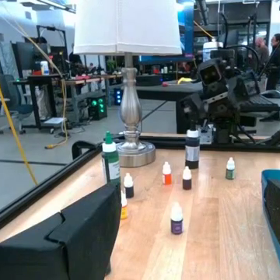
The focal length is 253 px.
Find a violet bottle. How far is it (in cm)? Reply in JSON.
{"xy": [176, 219], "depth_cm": 38.3}
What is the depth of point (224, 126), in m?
0.744
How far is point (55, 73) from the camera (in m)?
3.998
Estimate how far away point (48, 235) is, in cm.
6.1
